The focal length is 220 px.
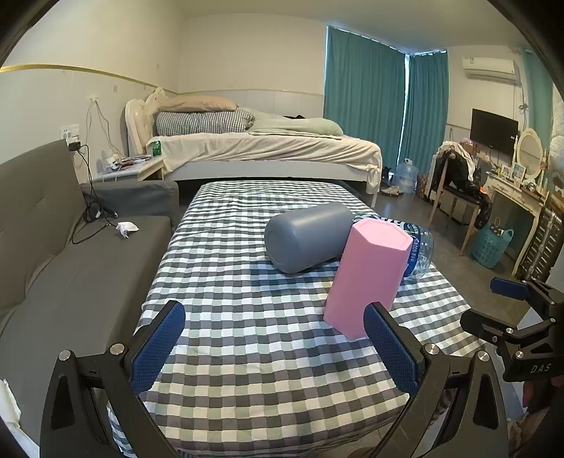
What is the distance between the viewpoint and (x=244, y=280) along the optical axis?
240 mm

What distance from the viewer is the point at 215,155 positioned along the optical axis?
150.9 centimetres

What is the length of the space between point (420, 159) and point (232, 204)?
3.620 metres

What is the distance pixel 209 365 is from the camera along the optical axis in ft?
0.486

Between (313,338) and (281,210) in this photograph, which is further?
(281,210)

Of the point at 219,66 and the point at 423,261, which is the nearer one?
the point at 423,261

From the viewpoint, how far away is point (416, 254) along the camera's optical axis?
215 millimetres

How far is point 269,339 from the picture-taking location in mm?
175

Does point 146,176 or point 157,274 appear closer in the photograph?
point 157,274

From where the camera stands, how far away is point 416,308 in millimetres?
202

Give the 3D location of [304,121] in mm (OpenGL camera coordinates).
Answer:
(313, 1242, -1988)

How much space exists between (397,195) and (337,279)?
2.668 metres

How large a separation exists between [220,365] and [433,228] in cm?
211.8

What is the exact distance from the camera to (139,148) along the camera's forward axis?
1.352 metres

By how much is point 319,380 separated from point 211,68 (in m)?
3.336

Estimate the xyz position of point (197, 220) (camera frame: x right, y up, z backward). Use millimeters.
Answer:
(-133, 35, -361)

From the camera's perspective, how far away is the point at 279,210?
0.407 metres
